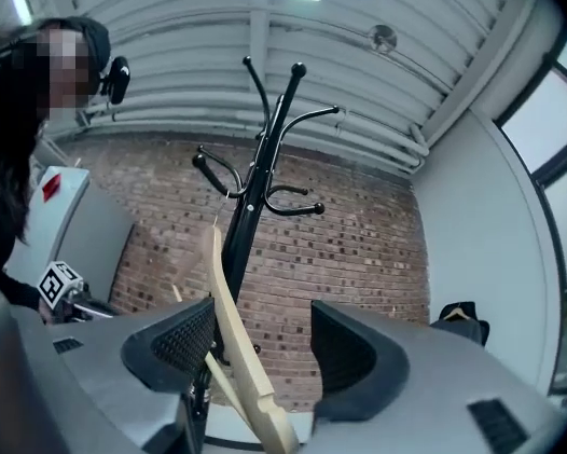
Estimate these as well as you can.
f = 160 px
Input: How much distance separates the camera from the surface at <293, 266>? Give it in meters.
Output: 1.110 m
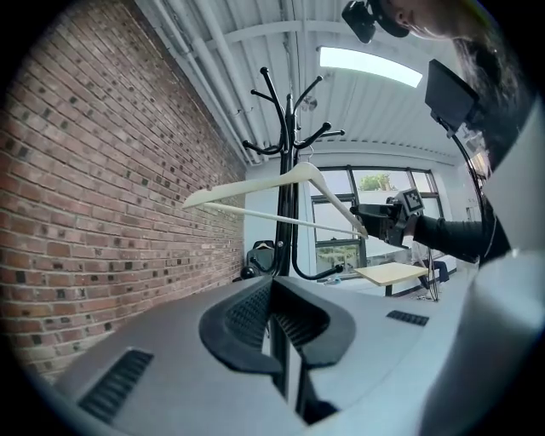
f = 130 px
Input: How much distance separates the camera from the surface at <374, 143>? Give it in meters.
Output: 1.897 m
